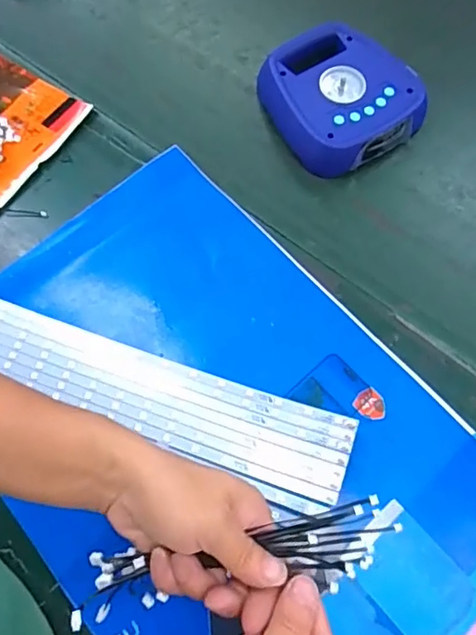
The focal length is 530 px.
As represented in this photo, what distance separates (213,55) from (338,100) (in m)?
0.18

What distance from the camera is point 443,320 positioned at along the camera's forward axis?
1.676 feet

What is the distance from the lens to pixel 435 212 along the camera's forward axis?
1.813 feet

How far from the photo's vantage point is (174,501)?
1.007 feet

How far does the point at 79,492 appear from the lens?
1.076 feet

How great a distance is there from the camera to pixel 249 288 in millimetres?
529

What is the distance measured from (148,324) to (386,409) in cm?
24.1

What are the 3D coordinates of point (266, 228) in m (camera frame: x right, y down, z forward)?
(0.030, -0.093, 0.555)

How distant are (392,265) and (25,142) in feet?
1.39

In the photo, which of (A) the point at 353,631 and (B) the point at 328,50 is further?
(B) the point at 328,50

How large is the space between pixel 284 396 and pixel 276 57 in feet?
1.22

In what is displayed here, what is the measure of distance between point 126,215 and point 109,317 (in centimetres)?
10.6

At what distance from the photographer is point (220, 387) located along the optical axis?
49.9cm

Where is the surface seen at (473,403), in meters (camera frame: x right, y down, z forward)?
(0.215, 0.078, 0.485)

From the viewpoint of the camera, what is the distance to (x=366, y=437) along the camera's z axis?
481 millimetres

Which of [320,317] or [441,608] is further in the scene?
[320,317]

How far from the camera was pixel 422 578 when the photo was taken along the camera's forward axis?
444mm

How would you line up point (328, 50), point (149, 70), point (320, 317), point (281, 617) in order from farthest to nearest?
point (149, 70), point (328, 50), point (320, 317), point (281, 617)

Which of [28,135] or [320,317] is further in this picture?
[28,135]

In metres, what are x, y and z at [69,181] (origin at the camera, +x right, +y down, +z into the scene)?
(-0.181, -0.147, 0.574)

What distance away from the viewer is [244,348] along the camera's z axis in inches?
20.43

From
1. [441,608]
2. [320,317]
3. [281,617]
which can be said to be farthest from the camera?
[320,317]

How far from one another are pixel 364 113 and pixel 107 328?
35.1 centimetres
